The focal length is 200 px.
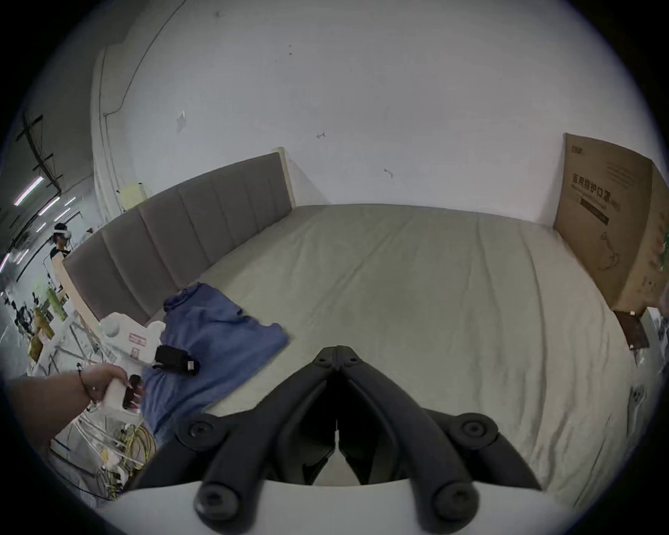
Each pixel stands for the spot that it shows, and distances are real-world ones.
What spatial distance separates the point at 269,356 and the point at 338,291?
216 millimetres

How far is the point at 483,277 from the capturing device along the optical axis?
1.361ft

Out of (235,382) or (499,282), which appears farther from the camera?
(499,282)

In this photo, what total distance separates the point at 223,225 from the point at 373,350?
0.756m

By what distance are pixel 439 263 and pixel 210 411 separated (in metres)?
0.626

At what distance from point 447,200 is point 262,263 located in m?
0.858

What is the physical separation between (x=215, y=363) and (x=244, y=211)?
69.8 centimetres

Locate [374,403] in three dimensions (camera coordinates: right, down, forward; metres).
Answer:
(0.015, 0.050, 0.061)

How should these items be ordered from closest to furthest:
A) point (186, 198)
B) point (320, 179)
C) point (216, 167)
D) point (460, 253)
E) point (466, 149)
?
point (460, 253)
point (186, 198)
point (466, 149)
point (320, 179)
point (216, 167)

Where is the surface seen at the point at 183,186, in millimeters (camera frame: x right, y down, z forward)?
(-558, -301, 550)

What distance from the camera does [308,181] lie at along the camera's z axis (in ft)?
3.528

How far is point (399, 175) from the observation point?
85.2cm

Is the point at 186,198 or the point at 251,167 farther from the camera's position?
the point at 251,167

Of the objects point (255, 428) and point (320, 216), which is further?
point (320, 216)

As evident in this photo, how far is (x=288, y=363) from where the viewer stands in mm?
326

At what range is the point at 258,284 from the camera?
0.544 m

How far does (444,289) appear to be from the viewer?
0.411 m

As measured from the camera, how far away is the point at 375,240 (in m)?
0.649

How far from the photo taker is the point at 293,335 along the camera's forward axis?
0.377 m

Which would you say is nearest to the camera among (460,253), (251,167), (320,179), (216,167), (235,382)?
(235,382)

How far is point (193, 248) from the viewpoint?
0.632 metres

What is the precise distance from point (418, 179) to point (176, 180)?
7.904 feet

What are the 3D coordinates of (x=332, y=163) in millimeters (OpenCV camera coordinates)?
(-9, -551, 957)
